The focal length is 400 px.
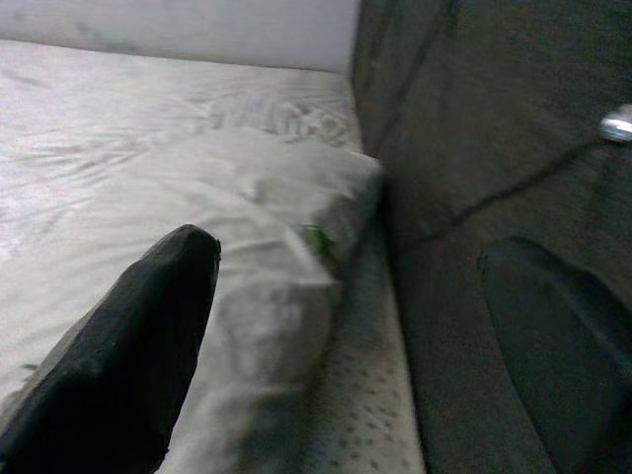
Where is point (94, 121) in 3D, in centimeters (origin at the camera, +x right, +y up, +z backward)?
(-49.3, 24.9, -88.4)

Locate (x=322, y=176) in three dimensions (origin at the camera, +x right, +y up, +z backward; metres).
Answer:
(0.007, 0.074, -0.510)

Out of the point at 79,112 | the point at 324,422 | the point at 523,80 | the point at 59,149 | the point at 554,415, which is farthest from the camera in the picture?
the point at 79,112

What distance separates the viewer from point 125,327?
62mm

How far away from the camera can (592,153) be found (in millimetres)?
208

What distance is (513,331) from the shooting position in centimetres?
8.7

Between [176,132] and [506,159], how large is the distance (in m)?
0.75

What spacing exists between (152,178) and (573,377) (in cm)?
45.9

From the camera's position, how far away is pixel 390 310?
1.730 ft

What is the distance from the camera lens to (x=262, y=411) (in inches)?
11.88

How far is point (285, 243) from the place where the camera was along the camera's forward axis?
39.6 cm

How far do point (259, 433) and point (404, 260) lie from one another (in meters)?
0.30

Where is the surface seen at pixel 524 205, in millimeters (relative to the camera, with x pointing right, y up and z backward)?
(136, 19, -263)

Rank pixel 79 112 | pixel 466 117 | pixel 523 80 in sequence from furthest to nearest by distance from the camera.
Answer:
pixel 79 112 → pixel 466 117 → pixel 523 80

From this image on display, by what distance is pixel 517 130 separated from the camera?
10.93 inches

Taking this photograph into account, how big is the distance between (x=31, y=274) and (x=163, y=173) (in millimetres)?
172

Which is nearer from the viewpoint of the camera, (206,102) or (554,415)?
(554,415)

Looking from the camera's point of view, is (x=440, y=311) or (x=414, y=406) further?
(x=414, y=406)

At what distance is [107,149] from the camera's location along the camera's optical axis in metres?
0.80

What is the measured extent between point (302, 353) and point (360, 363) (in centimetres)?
13.2

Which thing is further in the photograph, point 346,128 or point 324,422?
point 346,128

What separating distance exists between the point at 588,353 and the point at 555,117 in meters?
0.22

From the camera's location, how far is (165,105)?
97.8cm
